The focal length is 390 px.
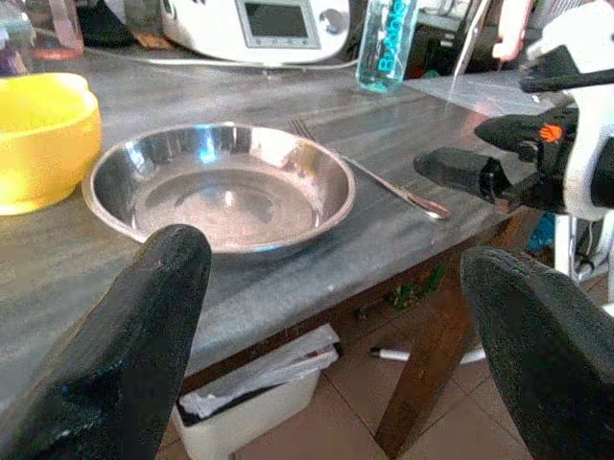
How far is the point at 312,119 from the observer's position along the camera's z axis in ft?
1.43

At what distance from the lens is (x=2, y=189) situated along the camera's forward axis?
203 millimetres

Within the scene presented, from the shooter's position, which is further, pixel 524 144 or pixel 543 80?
pixel 524 144

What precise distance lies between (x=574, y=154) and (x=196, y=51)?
53.1cm

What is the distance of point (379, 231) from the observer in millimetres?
266

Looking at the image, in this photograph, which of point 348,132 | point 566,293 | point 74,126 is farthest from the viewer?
point 348,132

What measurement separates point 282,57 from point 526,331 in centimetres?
57.9

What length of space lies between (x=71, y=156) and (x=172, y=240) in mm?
172

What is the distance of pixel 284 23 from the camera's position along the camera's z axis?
58.5 centimetres

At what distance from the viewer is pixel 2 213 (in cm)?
22.5

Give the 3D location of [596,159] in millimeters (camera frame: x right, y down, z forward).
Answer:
(142, -33, 191)

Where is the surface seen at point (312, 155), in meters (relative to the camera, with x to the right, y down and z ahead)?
(0.002, -0.056, 0.303)

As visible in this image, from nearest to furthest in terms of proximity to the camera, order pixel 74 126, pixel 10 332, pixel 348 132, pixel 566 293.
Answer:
pixel 566 293, pixel 10 332, pixel 74 126, pixel 348 132

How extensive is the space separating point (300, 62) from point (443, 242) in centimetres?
43.9

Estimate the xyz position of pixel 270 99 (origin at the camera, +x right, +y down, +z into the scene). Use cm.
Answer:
(-4.8, -15.8, 47.9)

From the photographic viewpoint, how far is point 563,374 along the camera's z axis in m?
0.06

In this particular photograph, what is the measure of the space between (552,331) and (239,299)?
158mm

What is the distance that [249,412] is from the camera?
722 mm

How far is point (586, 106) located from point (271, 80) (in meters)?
0.42

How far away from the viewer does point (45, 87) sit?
0.27 metres

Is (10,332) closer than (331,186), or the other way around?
(10,332)

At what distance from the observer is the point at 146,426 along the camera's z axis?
6.7cm

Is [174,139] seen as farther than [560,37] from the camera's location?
Yes
